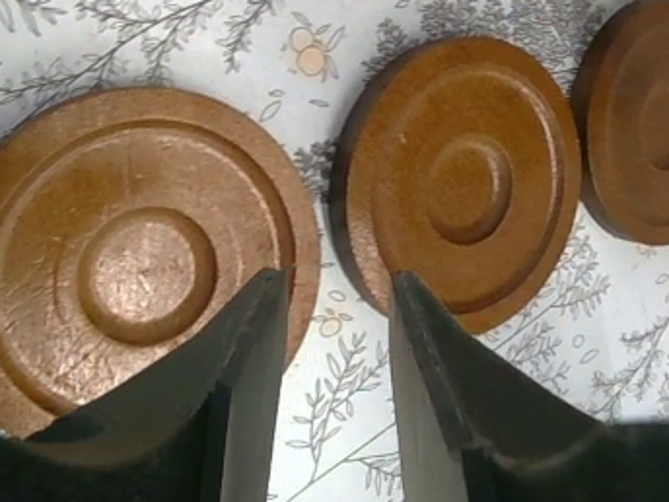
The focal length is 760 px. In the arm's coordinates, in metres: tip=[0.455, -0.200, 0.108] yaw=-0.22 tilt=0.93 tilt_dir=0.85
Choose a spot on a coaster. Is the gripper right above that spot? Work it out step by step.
Coaster: at (117, 220)
Where the gripper would land: (180, 226)
Offset right in the picture ≈ -0.018 m
Offset up in the picture ≈ 0.002 m
Picture right, in the arm's axes = (cos(yaw), sin(yaw)) = (cos(-0.22), sin(-0.22)) = (0.976, -0.218)
Picture up, in the arm's axes = (-sin(yaw), cos(yaw)) = (0.218, 0.976)
Move = offset right × picture right + offset up × picture up = -0.018 × (0.976, -0.218) + 0.002 × (0.218, 0.976) = (-0.017, 0.006) m
New position = tip + move = (0.455, -0.200) + (-0.017, 0.006) = (0.438, -0.194) m
Length of the move = √((-0.017)² + 0.006²) = 0.018 m
Lined up (within 0.02 m)? 0.018 < 0.02, so yes
